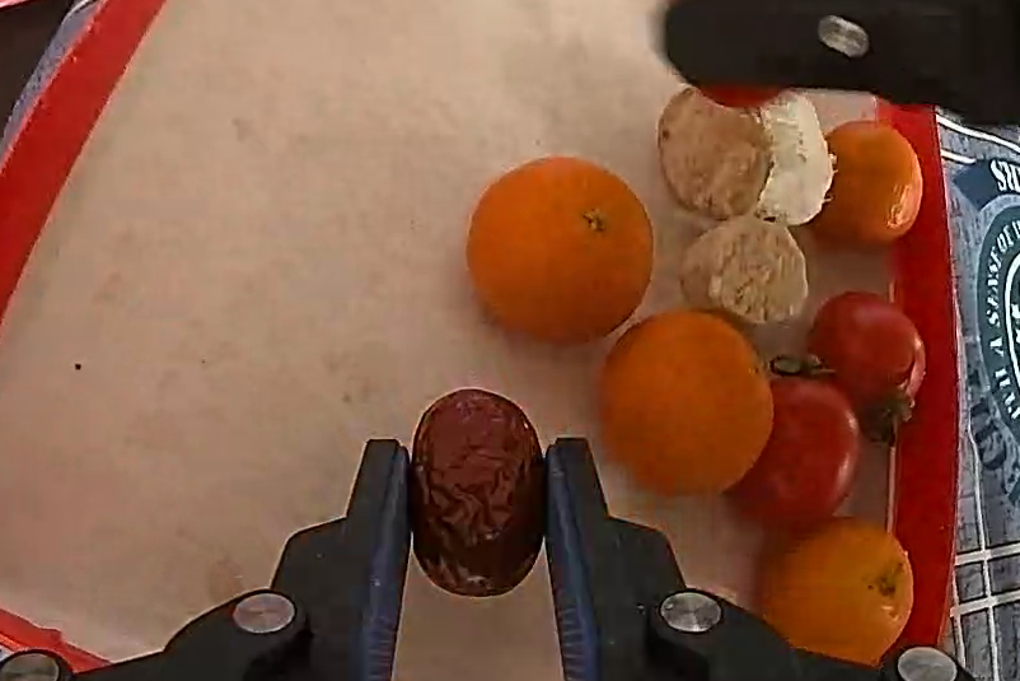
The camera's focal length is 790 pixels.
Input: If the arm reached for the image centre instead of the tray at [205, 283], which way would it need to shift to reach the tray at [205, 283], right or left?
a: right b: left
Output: b
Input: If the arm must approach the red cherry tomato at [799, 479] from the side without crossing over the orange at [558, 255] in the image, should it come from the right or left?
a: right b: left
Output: a
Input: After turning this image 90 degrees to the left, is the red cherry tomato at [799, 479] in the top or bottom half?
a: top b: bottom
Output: a
